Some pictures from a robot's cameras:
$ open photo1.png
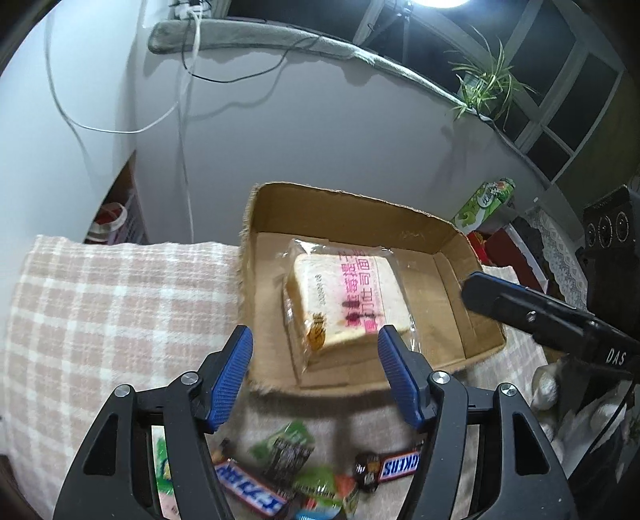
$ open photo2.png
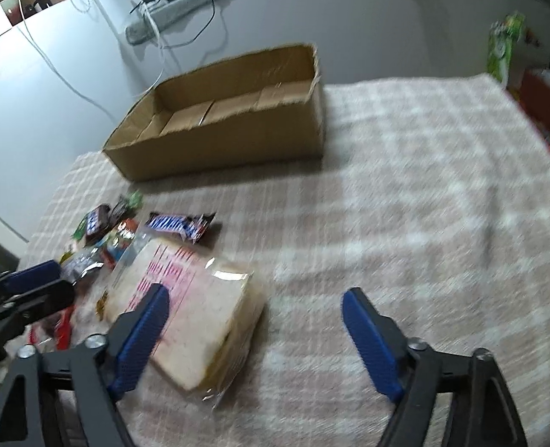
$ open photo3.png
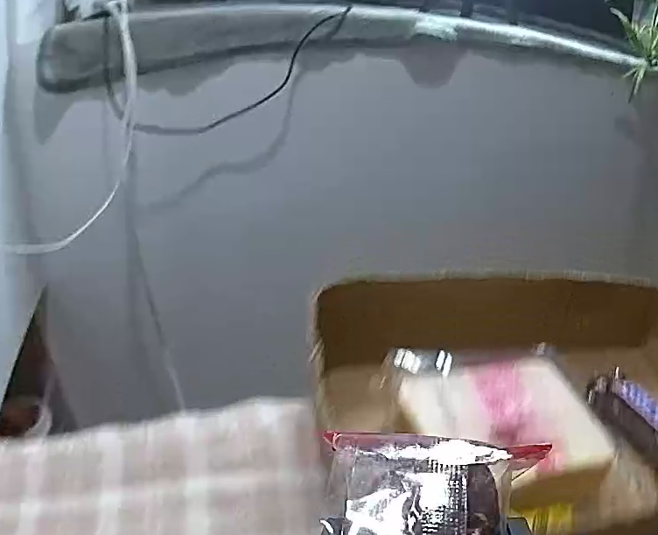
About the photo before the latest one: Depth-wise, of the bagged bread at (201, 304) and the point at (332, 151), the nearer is the bagged bread at (201, 304).
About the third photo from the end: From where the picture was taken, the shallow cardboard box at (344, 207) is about 24.1 cm away.
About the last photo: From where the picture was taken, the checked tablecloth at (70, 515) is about 23.4 cm away.
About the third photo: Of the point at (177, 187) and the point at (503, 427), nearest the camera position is the point at (503, 427).
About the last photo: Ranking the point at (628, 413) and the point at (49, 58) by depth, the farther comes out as the point at (49, 58).
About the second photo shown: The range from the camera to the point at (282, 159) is 25.4 cm.
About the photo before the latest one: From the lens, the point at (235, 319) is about 14.5 cm away.
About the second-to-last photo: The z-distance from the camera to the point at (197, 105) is 37.9 cm.
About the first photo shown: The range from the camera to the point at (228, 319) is 19.3 cm.
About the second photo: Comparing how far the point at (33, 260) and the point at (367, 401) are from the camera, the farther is the point at (33, 260).
